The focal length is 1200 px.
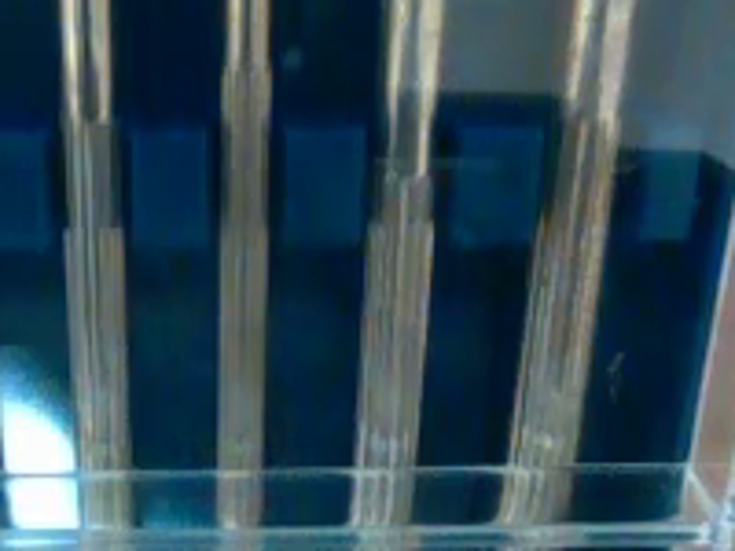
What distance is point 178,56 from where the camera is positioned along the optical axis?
0.071 metres

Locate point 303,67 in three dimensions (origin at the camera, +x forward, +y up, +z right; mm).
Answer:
(73, 13, -4)

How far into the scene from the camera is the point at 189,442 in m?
0.080

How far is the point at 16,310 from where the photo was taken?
0.075 m

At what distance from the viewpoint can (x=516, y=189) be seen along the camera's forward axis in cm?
7.7

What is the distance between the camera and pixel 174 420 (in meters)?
0.079

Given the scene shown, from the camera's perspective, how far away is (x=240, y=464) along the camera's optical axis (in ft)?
0.266

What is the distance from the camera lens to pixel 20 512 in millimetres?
80

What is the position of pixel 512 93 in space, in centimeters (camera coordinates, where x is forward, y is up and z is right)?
(7.6, 1.1, 0.9)

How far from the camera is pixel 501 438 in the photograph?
0.083 meters

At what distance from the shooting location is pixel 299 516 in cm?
8.3
